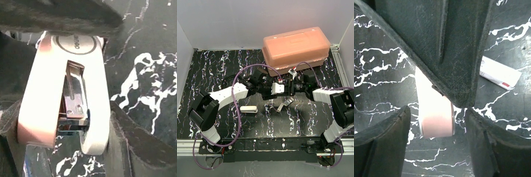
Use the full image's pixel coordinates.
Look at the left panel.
Question: What's the camera-distance offset of the white stapler at (99, 102) beyond the surface at (121, 163)?
Answer: 1.2 in

Question: What's the camera-distance offset of the surface at (140, 92) beyond the surface at (80, 87)?
Answer: 5.0 in

Question: What's the camera-distance offset of the surface at (172, 90) beyond the surface at (86, 21)?
Answer: 4.0 in

Question: Which is farther from the spot the photo was taken from, the surface at (25, 171) or the surface at (37, 20)?
Answer: The surface at (25, 171)

Question: Tell me the distance between the surface at (37, 20) and the white stapler at (99, 102).
Answer: 1.7 in

